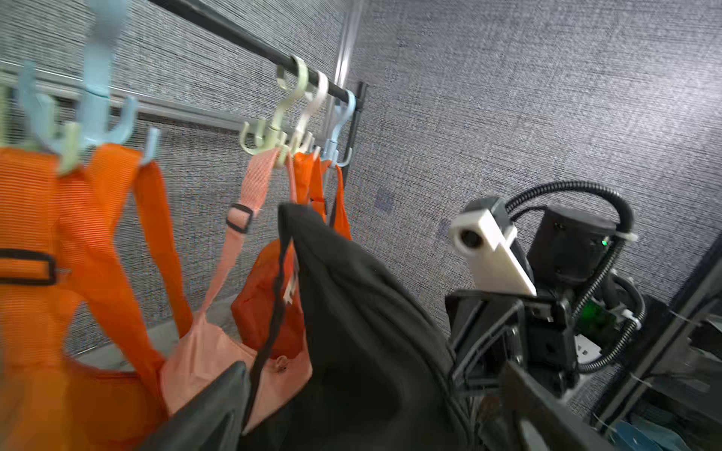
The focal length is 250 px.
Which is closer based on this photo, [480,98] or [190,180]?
[190,180]

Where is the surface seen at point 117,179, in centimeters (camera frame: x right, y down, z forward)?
(-19.1, -3.6, 19.0)

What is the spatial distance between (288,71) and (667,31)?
731 mm

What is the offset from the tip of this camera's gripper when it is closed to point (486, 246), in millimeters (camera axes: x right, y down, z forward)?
(94, -38, 108)

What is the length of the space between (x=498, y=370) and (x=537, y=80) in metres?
0.67

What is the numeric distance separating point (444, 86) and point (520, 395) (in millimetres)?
758

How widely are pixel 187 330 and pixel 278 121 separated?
286 mm

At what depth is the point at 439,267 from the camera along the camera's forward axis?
0.78 m

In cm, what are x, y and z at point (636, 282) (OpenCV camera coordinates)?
(61.1, 11.2, 57.5)

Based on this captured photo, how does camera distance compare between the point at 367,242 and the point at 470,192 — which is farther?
the point at 367,242

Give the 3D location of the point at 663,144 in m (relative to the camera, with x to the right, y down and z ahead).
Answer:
(0.609, -0.168, 0.521)

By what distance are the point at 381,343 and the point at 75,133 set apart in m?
0.25

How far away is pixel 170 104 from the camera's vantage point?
46.2 cm

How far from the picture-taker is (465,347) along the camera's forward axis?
0.18 m

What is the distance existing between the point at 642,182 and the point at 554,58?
0.32 metres

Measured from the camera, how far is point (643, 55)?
1.685 feet

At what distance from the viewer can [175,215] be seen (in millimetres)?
575

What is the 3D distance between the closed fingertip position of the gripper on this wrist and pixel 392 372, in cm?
8.1

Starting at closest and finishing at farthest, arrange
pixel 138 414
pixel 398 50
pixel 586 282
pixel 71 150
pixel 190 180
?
pixel 71 150 < pixel 586 282 < pixel 138 414 < pixel 190 180 < pixel 398 50

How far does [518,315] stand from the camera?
7.66 inches

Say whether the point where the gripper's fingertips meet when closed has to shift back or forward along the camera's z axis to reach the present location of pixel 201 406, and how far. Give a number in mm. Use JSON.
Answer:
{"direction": "back", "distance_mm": 31}

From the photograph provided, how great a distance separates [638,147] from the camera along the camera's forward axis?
21.19 inches

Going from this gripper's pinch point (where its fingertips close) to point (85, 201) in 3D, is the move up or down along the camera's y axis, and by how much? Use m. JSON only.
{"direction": "up", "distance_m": 0.070}

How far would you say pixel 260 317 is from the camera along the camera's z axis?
17.96 inches

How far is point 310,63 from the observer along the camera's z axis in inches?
28.82

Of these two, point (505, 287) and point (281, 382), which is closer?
point (505, 287)

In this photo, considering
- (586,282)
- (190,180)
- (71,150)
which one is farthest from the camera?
(190,180)
